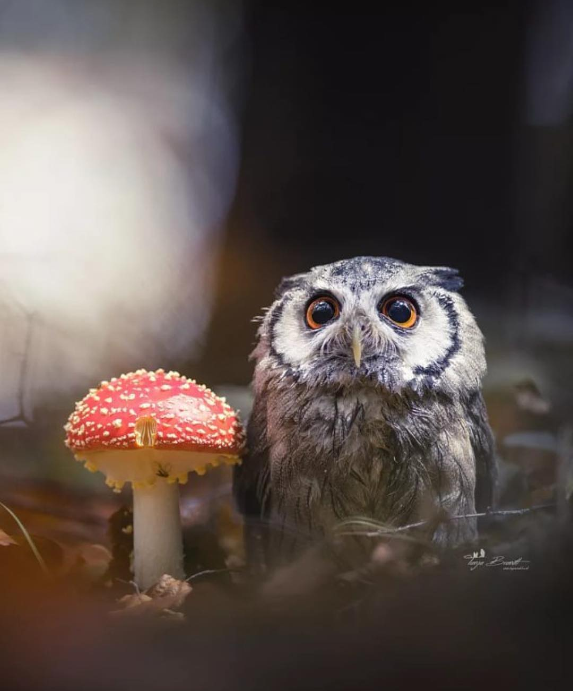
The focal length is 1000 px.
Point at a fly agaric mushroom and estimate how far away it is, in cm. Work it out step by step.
Pixel: (153, 452)
Edges: (149, 372), (159, 577)
Apparent span = √((159 − 149)² + (577 − 372)²) = 205 px
Physical span ≈ 10.9 cm
Distance from the camera = focal length × physical span / apparent span = 1000 × 10.9 / 205 = 53.2 cm
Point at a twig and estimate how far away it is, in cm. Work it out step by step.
Pixel: (442, 520)
Edges: (337, 533), (554, 506)
Apparent span = √((554 − 337)² + (533 − 506)²) = 219 px
Physical span ≈ 12.1 cm
Distance from the camera = focal length × physical span / apparent span = 1000 × 12.1 / 219 = 55.3 cm
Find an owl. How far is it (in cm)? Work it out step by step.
Pixel: (366, 407)
Edges: (324, 538), (408, 265)
Apparent span = √((408 − 324)² + (538 − 265)²) = 286 px
Physical span ≈ 15.5 cm
Distance from the camera = focal length × physical span / apparent span = 1000 × 15.5 / 286 = 54.2 cm
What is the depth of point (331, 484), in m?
0.543
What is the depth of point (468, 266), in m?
0.557
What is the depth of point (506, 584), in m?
0.542
